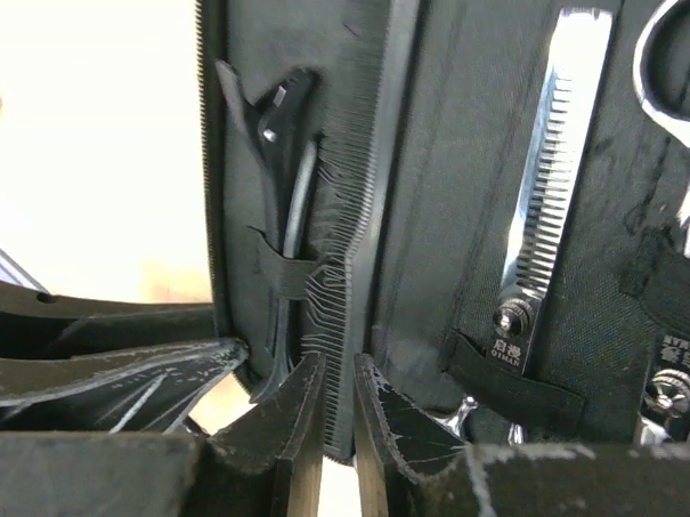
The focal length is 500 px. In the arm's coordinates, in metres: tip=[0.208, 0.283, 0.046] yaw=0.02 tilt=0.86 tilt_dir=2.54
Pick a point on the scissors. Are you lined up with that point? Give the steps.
Scissors: pixel (678, 381)
Spot straight below the gripper: (392, 337)
Error right in the picture ≈ 0.079 m
Error up in the picture ≈ 0.017 m (measured in the arm's xy plane; from this camera angle, the point appears below the landing spot)
Picture right, in the arm's axes = (cos(yaw), sin(yaw)) = (cos(0.02), sin(0.02)) = (1.000, 0.020)
Picture up, in the arm's axes = (-sin(yaw), cos(yaw)) = (-0.020, 1.000)
Move = error right × picture right + error up × picture up = 0.079 × (1.000, 0.020) + 0.017 × (-0.020, 1.000) = (0.079, 0.019) m
Goal = tip + move = (0.208, 0.283) + (0.079, 0.019) = (0.287, 0.302) m
Length of the move = √(0.079² + 0.019²) = 0.081 m
Lined up (within 0.02 m)? 0.081 ≥ 0.02, so no
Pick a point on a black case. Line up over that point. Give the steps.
Black case: pixel (484, 37)
Spot straight below the gripper: (392, 337)
Error right in the picture ≈ 0.025 m
Error up in the picture ≈ 0.090 m
Picture right, in the arm's axes = (cos(yaw), sin(yaw)) = (cos(0.02), sin(0.02)) = (1.000, 0.020)
Picture up, in the arm's axes = (-sin(yaw), cos(yaw)) = (-0.020, 1.000)
Move = error right × picture right + error up × picture up = 0.025 × (1.000, 0.020) + 0.090 × (-0.020, 1.000) = (0.023, 0.090) m
Goal = tip + move = (0.208, 0.283) + (0.023, 0.090) = (0.231, 0.373) m
Length of the move = √(0.023² + 0.090²) = 0.093 m
Lined up before moving (within 0.02 m)? 0.093 ≥ 0.02, so no
